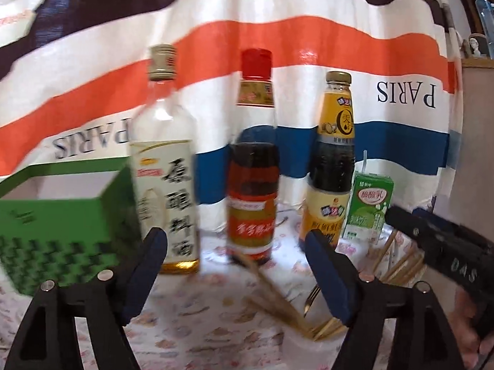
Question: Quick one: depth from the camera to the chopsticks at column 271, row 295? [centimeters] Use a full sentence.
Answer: Relative to the camera, the chopsticks at column 271, row 295 sits at a depth of 23.8 cm.

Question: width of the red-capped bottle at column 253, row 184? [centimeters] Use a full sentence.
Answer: The width of the red-capped bottle at column 253, row 184 is 5.6 cm.

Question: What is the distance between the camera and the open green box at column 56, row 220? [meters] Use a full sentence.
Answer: Looking through the camera, the open green box at column 56, row 220 is about 0.134 m away.

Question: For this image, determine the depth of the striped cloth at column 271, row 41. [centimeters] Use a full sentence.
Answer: The range from the camera to the striped cloth at column 271, row 41 is 23.9 cm.

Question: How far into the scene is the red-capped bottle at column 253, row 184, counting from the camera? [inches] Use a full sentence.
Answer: In this image, the depth of the red-capped bottle at column 253, row 184 is roughly 9.2 in.

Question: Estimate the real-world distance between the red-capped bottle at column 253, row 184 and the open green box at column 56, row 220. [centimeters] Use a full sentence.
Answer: The red-capped bottle at column 253, row 184 and the open green box at column 56, row 220 are 19.6 cm apart.

